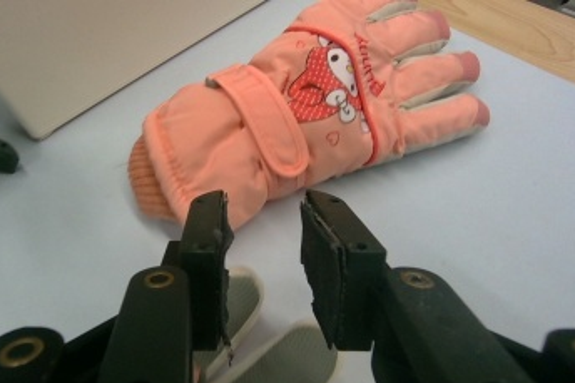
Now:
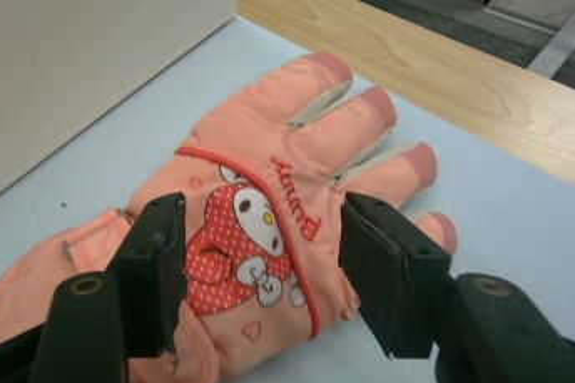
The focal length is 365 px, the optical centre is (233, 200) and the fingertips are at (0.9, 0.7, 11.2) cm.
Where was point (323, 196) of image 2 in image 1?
[387, 70]
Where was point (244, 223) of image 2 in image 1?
[334, 68]
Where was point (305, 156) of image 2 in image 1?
[377, 39]
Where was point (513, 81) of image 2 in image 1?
[562, 27]
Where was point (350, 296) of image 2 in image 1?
[401, 133]
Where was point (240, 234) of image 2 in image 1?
[330, 75]
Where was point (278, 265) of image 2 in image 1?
[353, 101]
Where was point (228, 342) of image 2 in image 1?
[315, 143]
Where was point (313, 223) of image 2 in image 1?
[379, 85]
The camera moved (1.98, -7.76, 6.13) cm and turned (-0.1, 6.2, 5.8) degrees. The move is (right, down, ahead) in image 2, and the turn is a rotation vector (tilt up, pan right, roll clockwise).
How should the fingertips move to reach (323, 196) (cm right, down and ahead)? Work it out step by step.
In image 1: (387, 70)
Lens distortion: small
With the camera's turn undone = (387, 70) rotated by (0.1, -6.2, -5.8) degrees = (329, 62)
Parallax in y = 62 - 196 = -134 px
Pixels from centre = 62 - 200 = -138 px
Depth = (focal length * move down - pixels from centre * move ahead) / parallax = (365 * (-7.76) - (-138) * 6.13) / (-134) = (-2832.4 - (-845.94)) / (-134) = -1986.46 / (-134) = 14.8 cm
Right of the camera = (x - centre x) * depth / focal length = (323 - 233) * 14.8 / 365 = 3.6 cm
Down from the camera = (y - centre y) * depth / focal length = (196 - 200) * 14.8 / 365 = -0.2 cm
Offset = (right, down, depth) - fingertips = (3.6, -0.2, 14.8) - (0.9, 0.7, 11.2) = (2.7, -0.9, 3.6) cm
Would closing now pinch that exact spot? no
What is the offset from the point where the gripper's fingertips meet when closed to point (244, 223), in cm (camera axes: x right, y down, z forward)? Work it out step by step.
In image 1: (334, 68)
Lens distortion: small
With the camera's turn undone = (334, 68) rotated by (0.1, -6.2, -5.8) degrees = (279, 63)
Parallax in y = 63 - 223 = -160 px
Pixels from centre = 63 - 200 = -137 px
Depth = (focal length * move down - pixels from centre * move ahead) / parallax = (365 * (-7.76) - (-137) * 6.13) / (-160) = (-2832.4 - (-839.81)) / (-160) = -1992.59 / (-160) = 12.5 cm
Right of the camera = (x - centre x) * depth / focal length = (244 - 233) * 12.5 / 365 = 0.4 cm
Down from the camera = (y - centre y) * depth / focal length = (223 - 200) * 12.5 / 365 = 0.8 cm
Offset = (right, down, depth) - fingertips = (0.4, 0.8, 12.5) - (0.9, 0.7, 11.2) = (-0.5, 0.1, 1.3) cm
Would closing now pinch that exact spot? maybe
